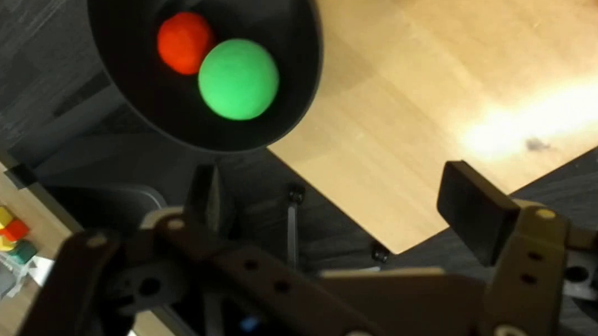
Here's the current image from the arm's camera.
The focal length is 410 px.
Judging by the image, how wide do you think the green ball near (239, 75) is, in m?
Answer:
0.057 m.
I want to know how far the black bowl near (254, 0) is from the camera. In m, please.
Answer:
0.307 m.
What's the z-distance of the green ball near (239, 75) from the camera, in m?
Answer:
0.279 m.
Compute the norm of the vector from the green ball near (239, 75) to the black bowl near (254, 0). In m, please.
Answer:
0.069 m.
